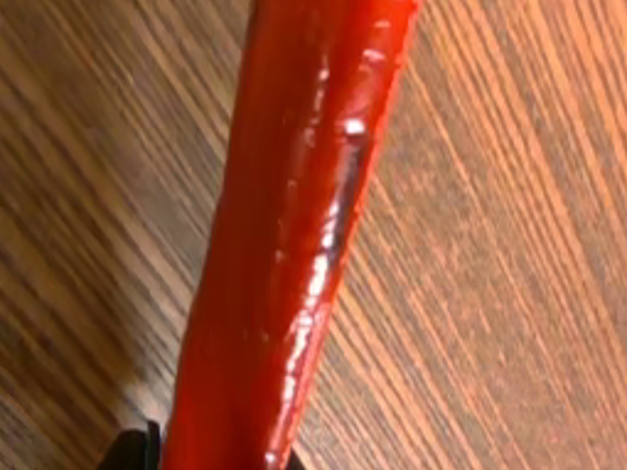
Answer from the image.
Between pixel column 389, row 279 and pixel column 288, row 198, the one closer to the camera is pixel column 288, row 198.
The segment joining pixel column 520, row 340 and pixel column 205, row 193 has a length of 0.072 metres.
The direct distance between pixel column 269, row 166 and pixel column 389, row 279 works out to 0.070 metres.
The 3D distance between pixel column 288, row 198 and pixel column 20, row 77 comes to 0.044 metres.
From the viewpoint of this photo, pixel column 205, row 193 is 0.107 metres away.
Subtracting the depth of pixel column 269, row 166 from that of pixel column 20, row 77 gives 0.026 metres.
